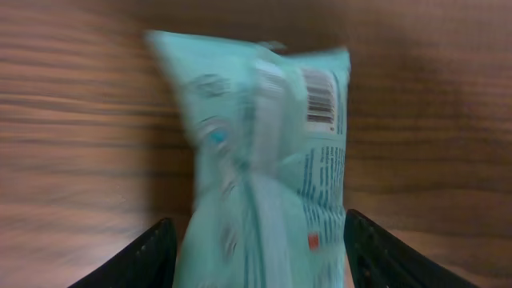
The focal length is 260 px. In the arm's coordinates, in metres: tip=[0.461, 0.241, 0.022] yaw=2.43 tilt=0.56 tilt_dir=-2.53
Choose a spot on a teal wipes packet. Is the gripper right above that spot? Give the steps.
Teal wipes packet: at (262, 99)
Where the gripper would land: (252, 236)
Error right in the image: about 0.003 m
Error up in the image: about 0.054 m
Image right, in the arm's axes = (cos(yaw), sin(yaw)) = (cos(2.43), sin(2.43)) = (-0.757, 0.653)
Image up, in the arm's axes = (-sin(yaw), cos(yaw)) = (-0.653, -0.757)
Move = error right * image right + error up * image up = 0.003 * (-0.757, 0.653) + 0.054 * (-0.653, -0.757) = (-0.038, -0.039) m
Goal = tip + move = (0.461, 0.241) + (-0.038, -0.039) = (0.423, 0.202) m
Distance to move = sqrt((-0.038)^2 + (-0.039)^2) = 0.054 m
Lined up (within 0.02 m)? 0.054 >= 0.02, so no
